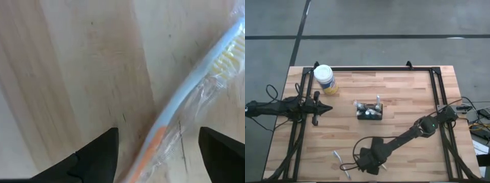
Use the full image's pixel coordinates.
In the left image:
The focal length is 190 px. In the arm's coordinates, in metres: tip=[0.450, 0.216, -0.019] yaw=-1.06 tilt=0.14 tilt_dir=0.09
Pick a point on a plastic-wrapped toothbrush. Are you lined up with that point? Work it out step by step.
Plastic-wrapped toothbrush: pixel (193, 94)
Spot straight below the gripper: (163, 137)
Offset right in the picture ≈ 0.015 m
Offset up in the picture ≈ 0.025 m
Picture right, in the arm's axes = (cos(yaw), sin(yaw)) = (cos(-1.06), sin(-1.06)) = (0.489, -0.872)
Picture up, in the arm's axes = (-sin(yaw), cos(yaw)) = (0.872, 0.489)
Move = offset right · picture right + offset up · picture up = 0.015 · (0.489, -0.872) + 0.025 · (0.872, 0.489) = (0.029, -0.001) m
Target = tip + move = (0.450, 0.216) + (0.029, -0.001) = (0.479, 0.215) m
Distance to move = √(0.029² + (-0.001)²) = 0.029 m
Lined up (within 0.02 m)? 0.029 ≥ 0.02, so no
